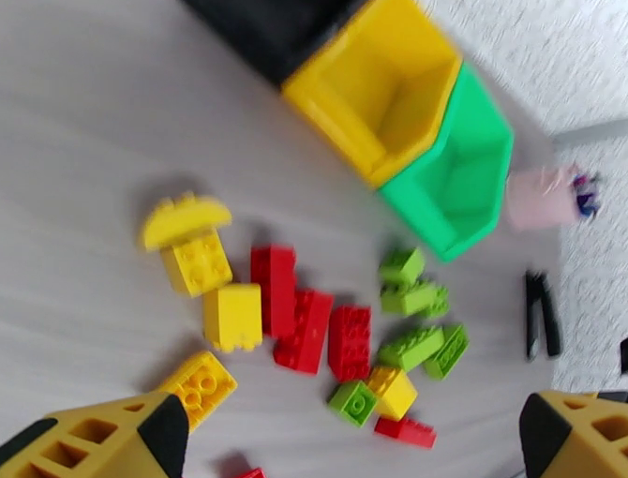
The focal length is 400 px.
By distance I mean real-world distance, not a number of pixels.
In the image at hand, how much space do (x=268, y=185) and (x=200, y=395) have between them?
0.171 m

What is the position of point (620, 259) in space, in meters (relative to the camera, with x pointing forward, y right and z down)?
(0.632, 0.641, 0.044)

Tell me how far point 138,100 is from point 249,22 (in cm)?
10.4

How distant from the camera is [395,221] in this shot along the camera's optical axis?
15.90 inches

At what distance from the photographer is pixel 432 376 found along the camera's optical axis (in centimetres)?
40.5

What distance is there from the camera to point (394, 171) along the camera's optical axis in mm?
338

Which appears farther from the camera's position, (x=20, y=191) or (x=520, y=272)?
(x=520, y=272)

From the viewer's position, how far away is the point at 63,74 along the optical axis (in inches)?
8.50

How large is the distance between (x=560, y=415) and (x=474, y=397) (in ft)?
1.542

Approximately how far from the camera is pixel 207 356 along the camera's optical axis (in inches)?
9.72

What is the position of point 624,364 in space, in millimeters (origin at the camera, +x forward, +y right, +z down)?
(304, 333, 138)

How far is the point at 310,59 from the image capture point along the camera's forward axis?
29.0 cm

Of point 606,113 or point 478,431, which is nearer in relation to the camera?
point 478,431

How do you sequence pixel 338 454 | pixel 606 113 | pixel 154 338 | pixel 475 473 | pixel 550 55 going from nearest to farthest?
pixel 154 338 < pixel 338 454 < pixel 475 473 < pixel 550 55 < pixel 606 113

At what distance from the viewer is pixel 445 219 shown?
0.421 metres

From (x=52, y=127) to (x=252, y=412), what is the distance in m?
0.257

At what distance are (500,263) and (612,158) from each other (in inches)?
17.92

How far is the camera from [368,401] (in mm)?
330

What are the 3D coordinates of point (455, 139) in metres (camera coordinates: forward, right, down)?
(0.461, 0.176, -0.126)

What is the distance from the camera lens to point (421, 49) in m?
0.386

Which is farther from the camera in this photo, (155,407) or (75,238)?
(75,238)

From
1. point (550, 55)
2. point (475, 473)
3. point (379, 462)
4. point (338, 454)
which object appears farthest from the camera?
point (550, 55)

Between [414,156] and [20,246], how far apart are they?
1.038 ft
